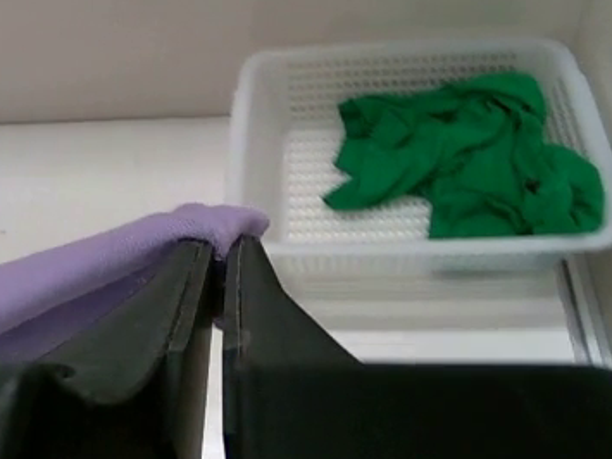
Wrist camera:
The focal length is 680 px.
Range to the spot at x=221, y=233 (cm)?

14.2 cm

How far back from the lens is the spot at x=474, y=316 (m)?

0.670 m

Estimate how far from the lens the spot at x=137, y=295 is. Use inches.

4.1 in

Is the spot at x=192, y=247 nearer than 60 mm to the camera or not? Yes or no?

no

